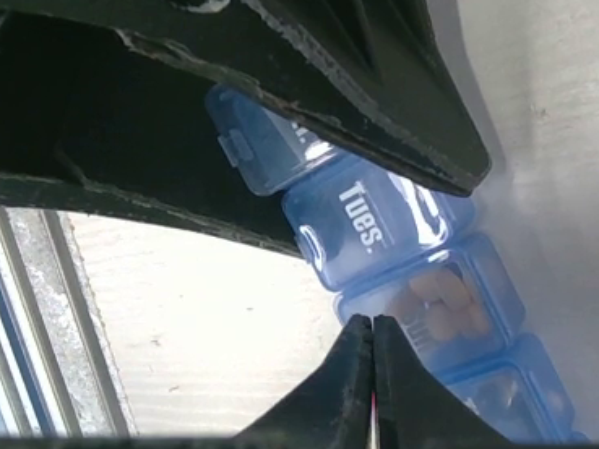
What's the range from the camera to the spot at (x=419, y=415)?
Around 8.5cm.
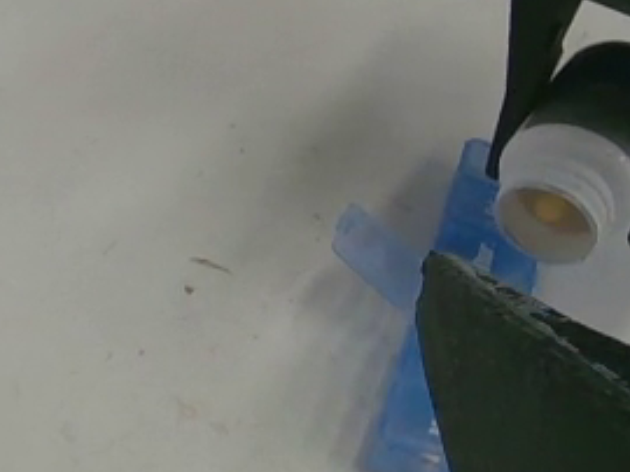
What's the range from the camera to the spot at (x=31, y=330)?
Around 32.8cm.
